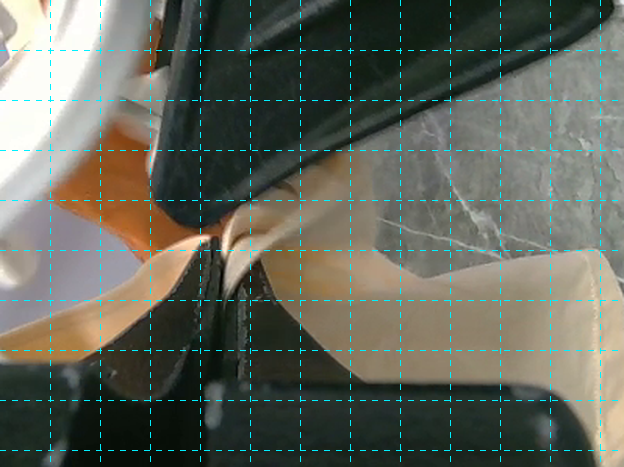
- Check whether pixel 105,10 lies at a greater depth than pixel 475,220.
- No
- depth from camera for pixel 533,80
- 56.6 cm
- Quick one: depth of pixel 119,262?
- 57.2 cm
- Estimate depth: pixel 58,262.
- 51.5 cm
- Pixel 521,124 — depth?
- 55.7 cm
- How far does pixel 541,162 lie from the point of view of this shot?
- 53.4 cm
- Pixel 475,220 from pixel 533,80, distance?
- 14.3 cm
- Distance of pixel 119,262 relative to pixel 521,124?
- 39.0 cm
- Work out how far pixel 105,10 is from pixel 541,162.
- 49.1 cm
